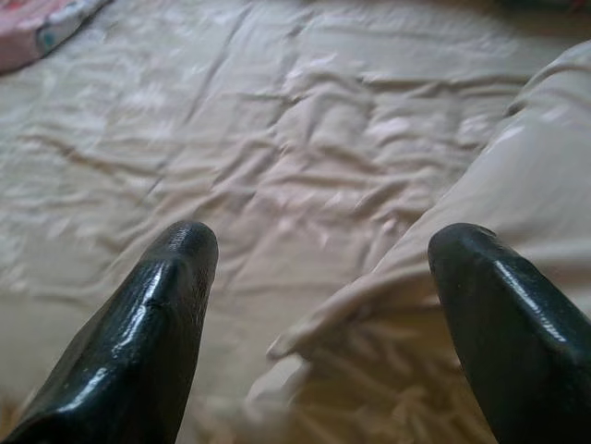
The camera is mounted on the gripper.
From the lens, the spot at (559, 175) is about 12.0 in away.
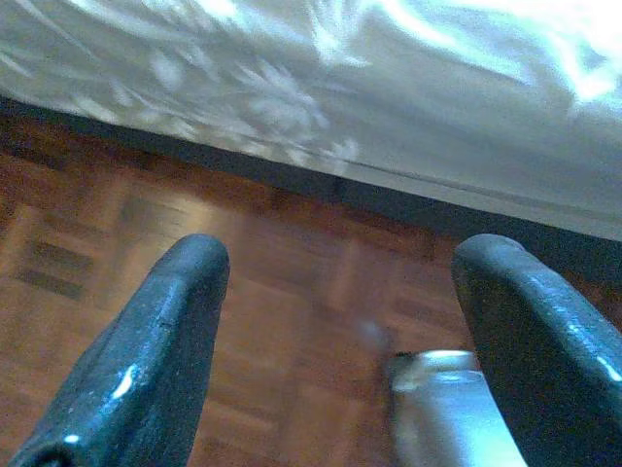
From the lens, the spot at (49, 187) is about 33.1 in away.
